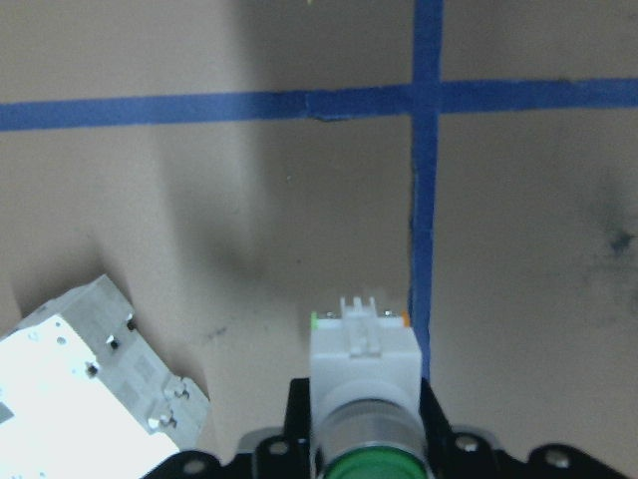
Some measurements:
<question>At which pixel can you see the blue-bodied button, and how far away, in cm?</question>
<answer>not in frame</answer>
